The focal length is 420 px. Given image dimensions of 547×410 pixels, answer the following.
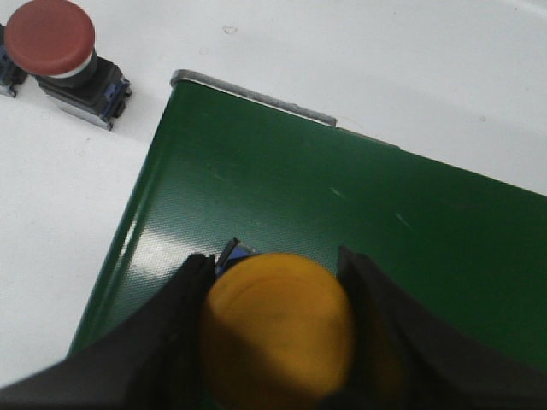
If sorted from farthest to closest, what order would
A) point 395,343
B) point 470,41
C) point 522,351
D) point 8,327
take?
point 470,41
point 8,327
point 522,351
point 395,343

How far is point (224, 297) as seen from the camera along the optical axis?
0.101 m

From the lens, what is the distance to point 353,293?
0.113 m

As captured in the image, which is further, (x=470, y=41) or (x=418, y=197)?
(x=470, y=41)

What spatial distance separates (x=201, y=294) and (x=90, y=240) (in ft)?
0.524

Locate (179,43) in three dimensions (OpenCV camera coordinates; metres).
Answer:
(-0.062, -0.093, 0.275)

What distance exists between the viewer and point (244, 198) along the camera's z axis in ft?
0.608

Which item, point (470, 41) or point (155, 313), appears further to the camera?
point (470, 41)

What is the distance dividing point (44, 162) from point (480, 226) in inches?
9.37

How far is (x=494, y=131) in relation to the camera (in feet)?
0.941

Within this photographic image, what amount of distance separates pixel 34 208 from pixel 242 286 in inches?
7.51

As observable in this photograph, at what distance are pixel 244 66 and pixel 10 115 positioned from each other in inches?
5.68

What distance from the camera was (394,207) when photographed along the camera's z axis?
19.2cm

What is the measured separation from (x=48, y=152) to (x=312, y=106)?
16.4cm

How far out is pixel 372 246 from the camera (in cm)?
18.7

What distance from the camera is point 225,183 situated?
18.6 centimetres

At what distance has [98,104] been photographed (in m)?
0.228

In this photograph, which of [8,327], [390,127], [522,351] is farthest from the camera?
[390,127]

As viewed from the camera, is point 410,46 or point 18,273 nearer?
point 18,273

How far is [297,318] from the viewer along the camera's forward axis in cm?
10.0

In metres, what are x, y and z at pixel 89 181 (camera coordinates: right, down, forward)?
(-0.109, -0.003, 0.248)

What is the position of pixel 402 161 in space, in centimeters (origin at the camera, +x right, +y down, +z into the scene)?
(6.0, -1.1, 19.7)

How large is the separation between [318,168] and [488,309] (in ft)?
0.317
